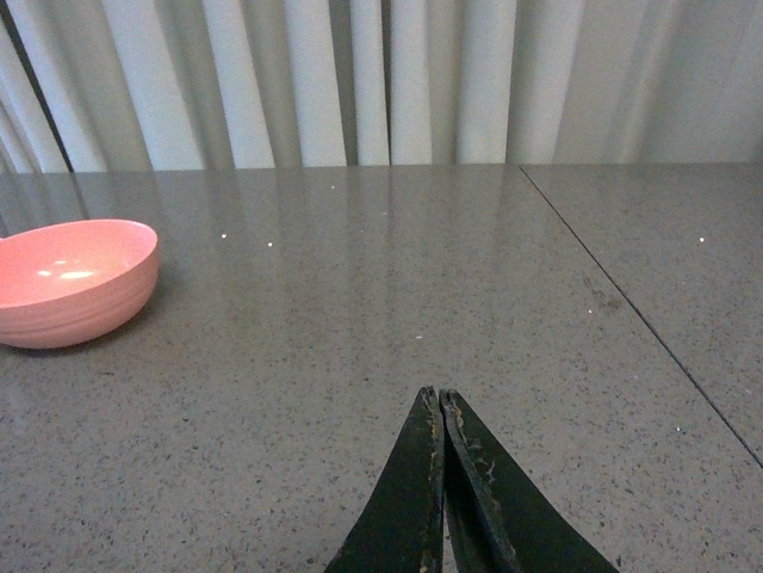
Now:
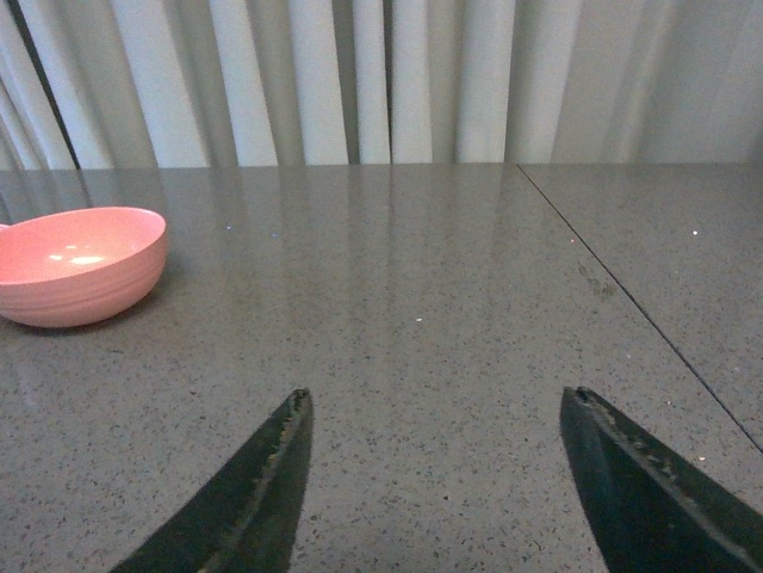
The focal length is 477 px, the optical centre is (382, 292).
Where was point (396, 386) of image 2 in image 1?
[396, 411]
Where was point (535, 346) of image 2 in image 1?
[539, 366]
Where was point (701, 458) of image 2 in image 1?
[713, 492]
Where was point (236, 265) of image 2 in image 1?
[231, 277]
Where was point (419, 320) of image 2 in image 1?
[419, 338]
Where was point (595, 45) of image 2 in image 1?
[599, 44]
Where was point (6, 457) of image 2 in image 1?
out of view
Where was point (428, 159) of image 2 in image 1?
[428, 160]
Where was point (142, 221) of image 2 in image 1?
[134, 234]
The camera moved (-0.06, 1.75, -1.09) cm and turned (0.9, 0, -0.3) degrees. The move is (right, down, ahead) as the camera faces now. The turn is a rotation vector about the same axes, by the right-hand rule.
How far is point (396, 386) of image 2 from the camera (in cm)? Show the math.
Match in image 1: (396, 411)
Lens distortion: small
Without the rotation = (396, 411) rotated by (-0.9, 0, 0.3) degrees = (395, 419)
Parallax in y = 419 − 386 = 33 px
Pixels from centre = 419 − 292 = 127 px
Depth = (focal length × move down − pixels from centre × move ahead) / parallax = (477 × 1.75 − 127 × (-1.09)) / 33 = (834.75 − (-138.43)) / 33 = 973.18 / 33 = 29.5 cm
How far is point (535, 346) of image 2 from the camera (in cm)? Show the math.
Match in image 1: (539, 366)
Lens distortion: small
Without the rotation = (539, 366) rotated by (-0.9, 0, 0.3) degrees = (539, 375)
Parallax in y = 375 − 346 = 29 px
Pixels from centre = 375 − 292 = 83 px
Depth = (focal length × move down − pixels from centre × move ahead) / parallax = (477 × 1.75 − 83 × (-1.09)) / 29 = (834.75 − (-90.47)) / 29 = 925.22 / 29 = 31.9 cm
